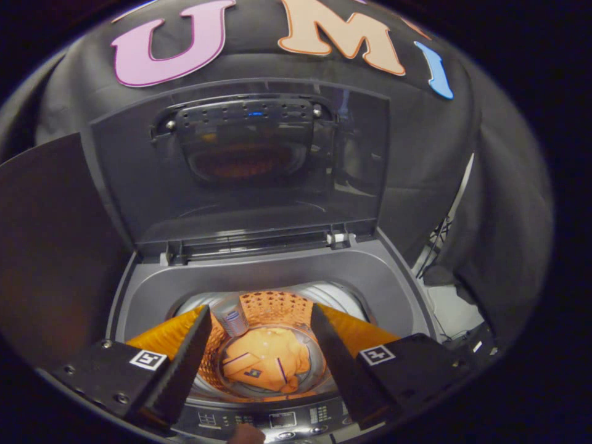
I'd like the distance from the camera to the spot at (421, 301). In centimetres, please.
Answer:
19.1 cm
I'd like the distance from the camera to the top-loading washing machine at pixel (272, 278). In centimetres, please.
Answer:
27.0 cm
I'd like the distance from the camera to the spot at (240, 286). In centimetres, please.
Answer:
26.2 cm
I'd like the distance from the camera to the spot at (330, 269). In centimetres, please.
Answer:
28.8 cm
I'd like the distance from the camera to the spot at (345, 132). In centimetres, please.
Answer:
19.9 cm
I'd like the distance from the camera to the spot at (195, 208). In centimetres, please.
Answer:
21.2 cm
